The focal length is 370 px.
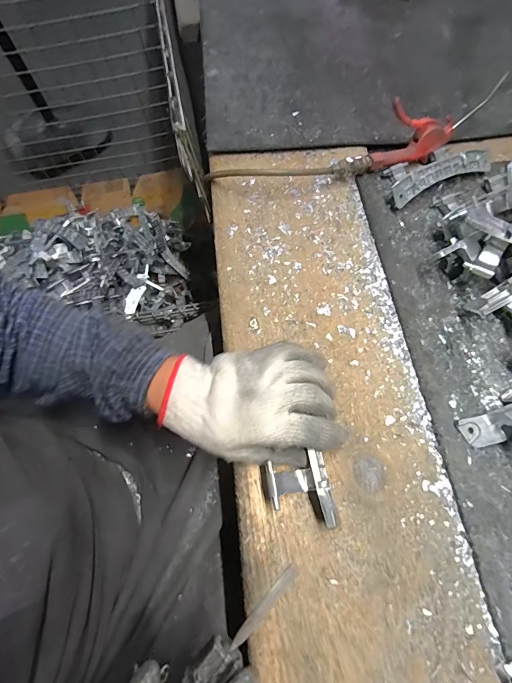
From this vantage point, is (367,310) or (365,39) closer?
(367,310)

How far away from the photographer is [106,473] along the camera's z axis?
1.348 feet

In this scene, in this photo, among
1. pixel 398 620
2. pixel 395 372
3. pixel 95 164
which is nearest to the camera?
pixel 398 620

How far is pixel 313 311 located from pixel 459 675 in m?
0.330

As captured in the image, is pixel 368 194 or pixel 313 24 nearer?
pixel 368 194

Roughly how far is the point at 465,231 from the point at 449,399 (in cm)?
20.2

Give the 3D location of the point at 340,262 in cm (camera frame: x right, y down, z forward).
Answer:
(10.4, -9.9, 45.3)

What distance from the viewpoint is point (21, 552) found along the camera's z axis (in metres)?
0.272

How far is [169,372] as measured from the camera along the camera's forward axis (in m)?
0.350

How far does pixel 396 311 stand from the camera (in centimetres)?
42.3

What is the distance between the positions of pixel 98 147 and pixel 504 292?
4.452 feet

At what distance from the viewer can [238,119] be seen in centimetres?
54.2

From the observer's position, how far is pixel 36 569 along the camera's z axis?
27.1cm

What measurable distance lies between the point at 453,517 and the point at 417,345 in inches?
6.47

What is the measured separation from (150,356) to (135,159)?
1.196 m

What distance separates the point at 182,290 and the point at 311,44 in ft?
2.279

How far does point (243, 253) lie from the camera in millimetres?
456

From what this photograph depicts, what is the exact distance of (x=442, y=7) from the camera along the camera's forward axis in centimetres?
65.3

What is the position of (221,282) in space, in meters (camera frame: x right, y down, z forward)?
(-0.042, -0.072, 0.440)

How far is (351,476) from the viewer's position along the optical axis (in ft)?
1.175

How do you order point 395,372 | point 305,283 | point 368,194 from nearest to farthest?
point 395,372, point 305,283, point 368,194

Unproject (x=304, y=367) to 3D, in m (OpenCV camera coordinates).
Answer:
(0.044, 0.022, 0.341)

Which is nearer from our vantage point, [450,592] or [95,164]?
[450,592]
